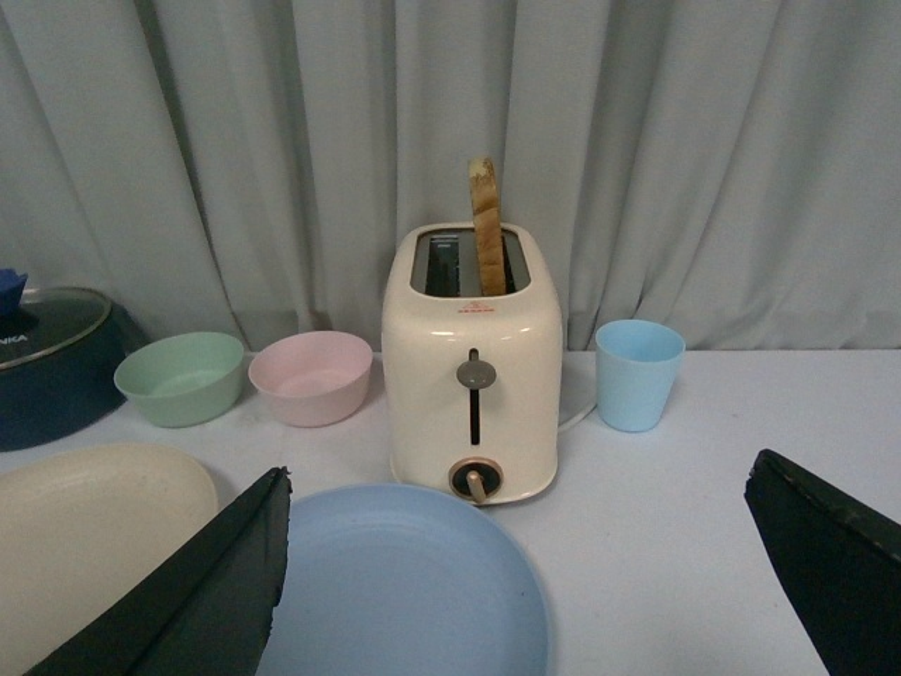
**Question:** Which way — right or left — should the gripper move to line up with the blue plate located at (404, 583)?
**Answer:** Left

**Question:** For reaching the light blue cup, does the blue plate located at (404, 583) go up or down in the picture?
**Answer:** Up

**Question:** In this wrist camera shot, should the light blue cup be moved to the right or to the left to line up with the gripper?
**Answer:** Left

